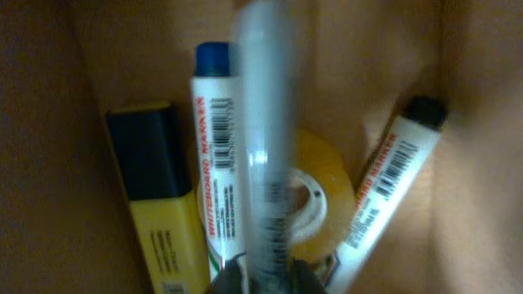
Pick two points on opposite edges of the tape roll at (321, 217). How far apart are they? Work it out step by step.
Physical size ≈ 4.7 cm
Edges: (321, 138), (321, 258)
Apparent size = 258 - 138 = 120 px
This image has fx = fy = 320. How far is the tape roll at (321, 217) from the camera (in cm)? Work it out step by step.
Depth = focal length · physical size / apparent size = 320 · 4.7 / 120 = 12.5 cm
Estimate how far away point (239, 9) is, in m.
0.116
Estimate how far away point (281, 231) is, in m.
0.079
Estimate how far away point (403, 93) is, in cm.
12.0
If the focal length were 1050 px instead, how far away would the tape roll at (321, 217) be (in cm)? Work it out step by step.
Depth = focal length · physical size / apparent size = 1050 · 4.7 / 120 = 41.1 cm
